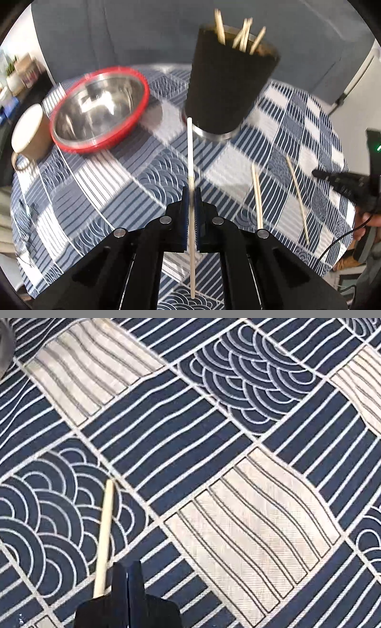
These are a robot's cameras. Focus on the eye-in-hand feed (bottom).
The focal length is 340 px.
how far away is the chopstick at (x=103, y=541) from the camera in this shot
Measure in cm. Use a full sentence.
The chopstick at (x=103, y=541) has a depth from the camera of 17 cm.

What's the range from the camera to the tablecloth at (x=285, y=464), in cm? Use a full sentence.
Measured from the camera, the tablecloth at (x=285, y=464) is 19 cm away.

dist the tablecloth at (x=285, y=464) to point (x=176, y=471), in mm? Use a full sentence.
The vector from the tablecloth at (x=285, y=464) to point (x=176, y=471) has a length of 62 mm.

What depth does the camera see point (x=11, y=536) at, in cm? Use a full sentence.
Point (x=11, y=536) is at a depth of 16 cm.

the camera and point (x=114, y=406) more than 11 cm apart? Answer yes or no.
yes

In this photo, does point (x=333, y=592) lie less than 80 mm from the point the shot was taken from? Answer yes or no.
no

